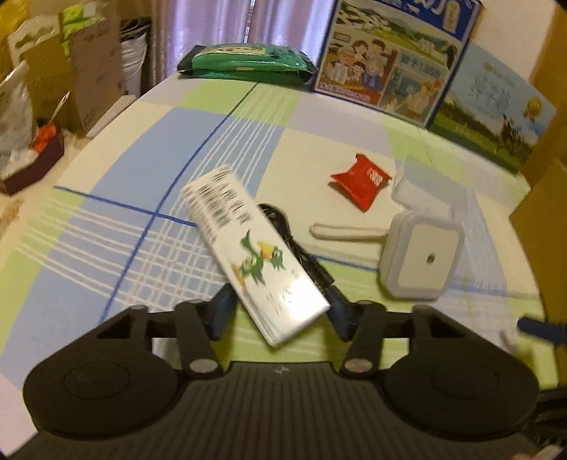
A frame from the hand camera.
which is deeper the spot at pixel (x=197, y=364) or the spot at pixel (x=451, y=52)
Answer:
the spot at pixel (x=451, y=52)
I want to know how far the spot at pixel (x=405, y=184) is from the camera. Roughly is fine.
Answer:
~28 cm
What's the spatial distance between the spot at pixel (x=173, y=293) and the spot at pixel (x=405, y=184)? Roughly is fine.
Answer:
~26 cm
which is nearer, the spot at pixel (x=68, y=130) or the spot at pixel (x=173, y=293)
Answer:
the spot at pixel (x=173, y=293)
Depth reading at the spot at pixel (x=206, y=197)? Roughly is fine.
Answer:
~17 cm
